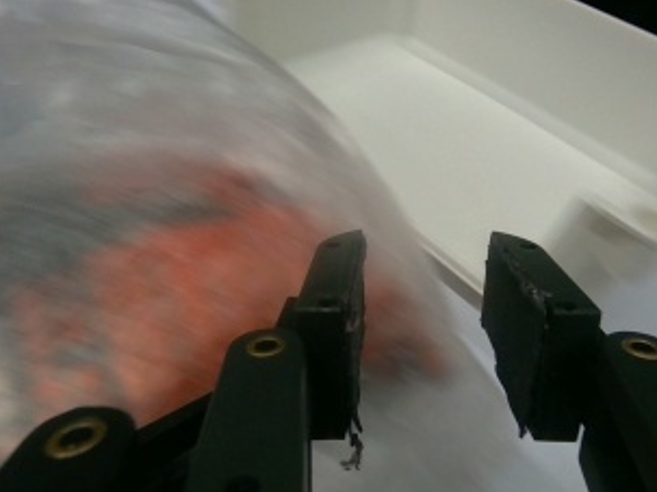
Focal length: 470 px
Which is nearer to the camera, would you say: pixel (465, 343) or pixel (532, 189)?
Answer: pixel (465, 343)
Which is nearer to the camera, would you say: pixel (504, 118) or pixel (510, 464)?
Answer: pixel (510, 464)
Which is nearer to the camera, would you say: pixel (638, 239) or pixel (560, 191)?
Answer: pixel (638, 239)
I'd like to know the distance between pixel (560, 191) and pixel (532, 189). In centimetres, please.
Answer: 1.9
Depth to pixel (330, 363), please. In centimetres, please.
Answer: 7.5
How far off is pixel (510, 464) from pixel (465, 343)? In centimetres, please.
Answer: 5.6
